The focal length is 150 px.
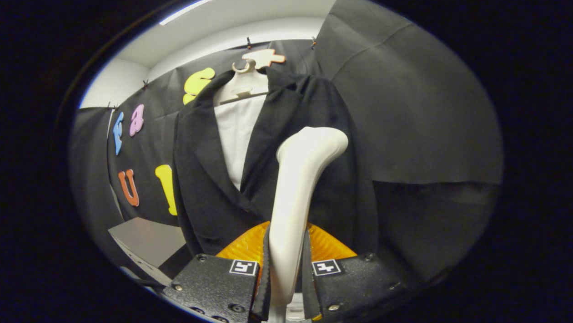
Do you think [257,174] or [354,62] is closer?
[257,174]

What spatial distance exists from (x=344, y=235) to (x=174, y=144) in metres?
0.44

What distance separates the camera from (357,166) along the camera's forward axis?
233 millimetres

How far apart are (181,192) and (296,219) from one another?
11.80 inches

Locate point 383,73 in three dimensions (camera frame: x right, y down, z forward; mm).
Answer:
(204, -216, 199)

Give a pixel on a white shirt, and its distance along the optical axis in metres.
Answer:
[234,134], 0.257 metres

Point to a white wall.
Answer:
(284, 31)

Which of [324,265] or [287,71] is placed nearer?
[324,265]

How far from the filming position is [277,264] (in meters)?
0.09

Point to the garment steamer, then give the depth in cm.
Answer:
[296, 189], 12.2 cm

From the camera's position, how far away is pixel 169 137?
52.7cm

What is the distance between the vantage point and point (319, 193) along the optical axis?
22.3 centimetres

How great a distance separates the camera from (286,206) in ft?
0.38

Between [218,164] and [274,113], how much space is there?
0.434 feet

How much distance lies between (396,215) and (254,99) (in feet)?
1.55

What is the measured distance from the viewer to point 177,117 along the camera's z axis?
0.29 meters

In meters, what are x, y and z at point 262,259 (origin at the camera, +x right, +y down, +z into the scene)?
(-0.016, 0.074, 0.075)

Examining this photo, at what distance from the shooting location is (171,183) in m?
0.54

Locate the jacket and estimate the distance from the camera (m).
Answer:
(334, 186), 0.221 m

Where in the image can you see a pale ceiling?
(221, 20)

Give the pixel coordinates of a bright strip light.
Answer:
[189,7]

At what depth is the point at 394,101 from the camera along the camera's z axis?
20.4 centimetres

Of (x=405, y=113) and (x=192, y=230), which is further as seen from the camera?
(x=192, y=230)
